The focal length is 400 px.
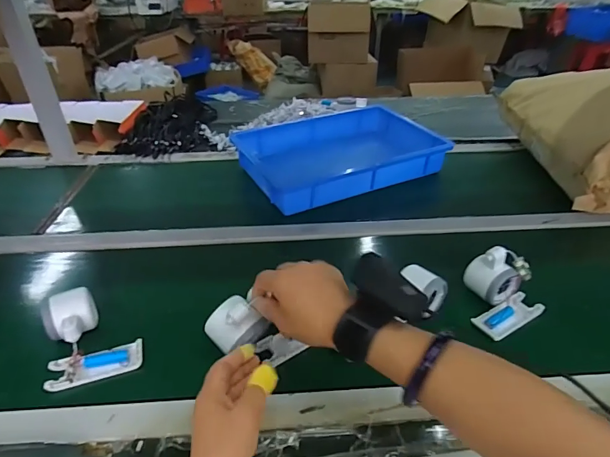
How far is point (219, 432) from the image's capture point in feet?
1.025

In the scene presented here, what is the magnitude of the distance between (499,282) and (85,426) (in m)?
0.540

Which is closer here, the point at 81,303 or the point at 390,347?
the point at 390,347

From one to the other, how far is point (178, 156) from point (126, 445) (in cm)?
73.3

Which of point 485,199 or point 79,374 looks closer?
point 79,374

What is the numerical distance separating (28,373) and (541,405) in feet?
2.294

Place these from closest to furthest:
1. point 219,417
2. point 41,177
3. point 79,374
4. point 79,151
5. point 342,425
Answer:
1. point 219,417
2. point 342,425
3. point 79,374
4. point 79,151
5. point 41,177

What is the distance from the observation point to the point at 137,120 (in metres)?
1.101

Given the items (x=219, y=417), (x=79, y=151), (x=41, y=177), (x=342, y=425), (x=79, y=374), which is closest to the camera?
(x=219, y=417)

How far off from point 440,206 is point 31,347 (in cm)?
78.7

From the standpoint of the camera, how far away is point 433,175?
3.040 feet

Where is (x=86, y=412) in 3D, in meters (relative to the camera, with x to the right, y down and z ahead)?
(-0.243, 0.205, 0.446)

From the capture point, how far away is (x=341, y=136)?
1002 mm

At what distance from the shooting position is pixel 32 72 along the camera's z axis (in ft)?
2.833

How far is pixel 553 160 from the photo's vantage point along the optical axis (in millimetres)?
835

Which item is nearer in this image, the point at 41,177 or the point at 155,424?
the point at 155,424

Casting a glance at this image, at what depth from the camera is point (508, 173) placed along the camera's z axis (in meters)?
0.907

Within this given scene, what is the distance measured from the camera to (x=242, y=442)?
312mm

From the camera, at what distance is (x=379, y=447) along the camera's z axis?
0.406 m

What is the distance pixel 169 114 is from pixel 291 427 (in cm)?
98.0

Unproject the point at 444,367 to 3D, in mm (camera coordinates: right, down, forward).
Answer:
(108, 108, 310)

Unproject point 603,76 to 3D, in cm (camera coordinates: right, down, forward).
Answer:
(62.5, -31.7, 83.7)

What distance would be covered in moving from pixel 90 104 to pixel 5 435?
966 millimetres
